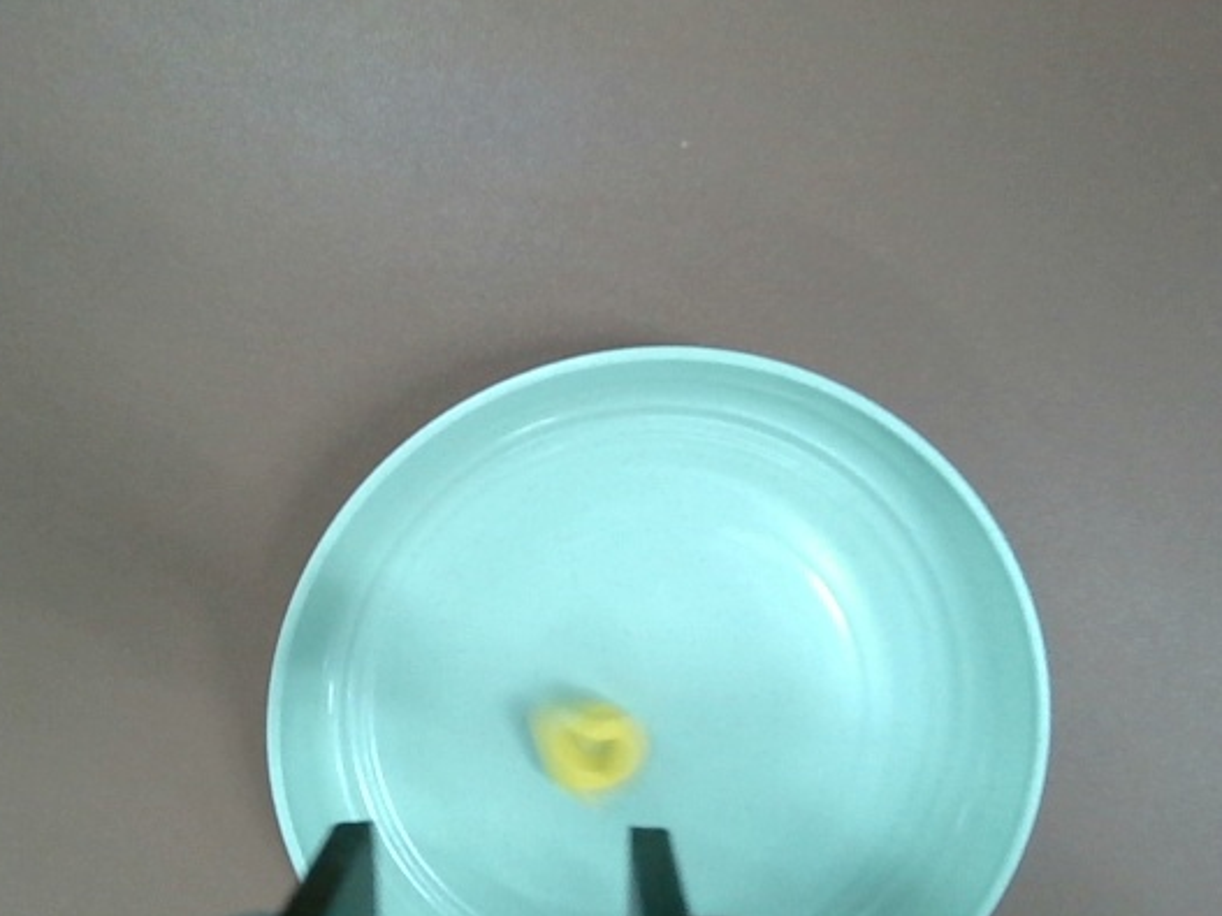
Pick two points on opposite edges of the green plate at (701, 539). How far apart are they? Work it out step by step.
Real size ≈ 19.7 cm
Edge pixels: (282, 823), (1021, 577)
Apparent size = √((1021 - 282)² + (823 - 577)²) = 779 px
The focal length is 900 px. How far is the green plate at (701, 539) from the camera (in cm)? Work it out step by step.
Distance = focal length · real size / apparent size = 900 · 19.7 / 779 = 22.8 cm
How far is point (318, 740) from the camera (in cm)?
23.9
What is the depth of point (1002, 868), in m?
0.232
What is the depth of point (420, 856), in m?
0.251
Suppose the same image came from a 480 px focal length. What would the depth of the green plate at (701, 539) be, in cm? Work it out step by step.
Distance = focal length · real size / apparent size = 480 · 19.7 / 779 = 12.1 cm
